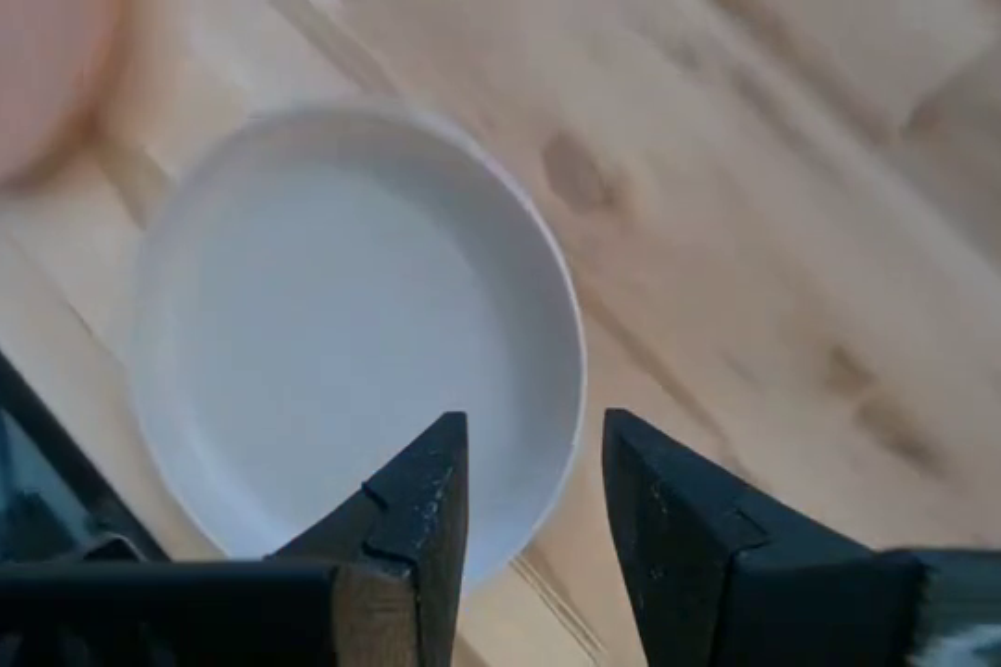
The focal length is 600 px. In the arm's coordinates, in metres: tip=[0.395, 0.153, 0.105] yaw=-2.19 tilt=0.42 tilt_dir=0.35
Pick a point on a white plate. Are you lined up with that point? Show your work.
White plate: at (354, 295)
Where the gripper would land: (618, 353)
Error right in the picture: about -0.100 m
Error up in the picture: about 0.018 m
Picture right, in the arm's axes = (cos(yaw), sin(yaw)) = (cos(-2.19), sin(-2.19)) = (-0.580, -0.814)
Picture up, in the arm's axes = (-sin(yaw), cos(yaw)) = (0.814, -0.580)
Move = error right * picture right + error up * picture up = -0.100 * (-0.580, -0.814) + 0.018 * (0.814, -0.580) = (0.073, 0.071) m
Goal = tip + move = (0.395, 0.153) + (0.073, 0.071) = (0.468, 0.224) m
Length of the move = sqrt(0.073^2 + 0.071^2) = 0.102 m
Lined up (within 0.02 m)? 0.102 >= 0.02, so no
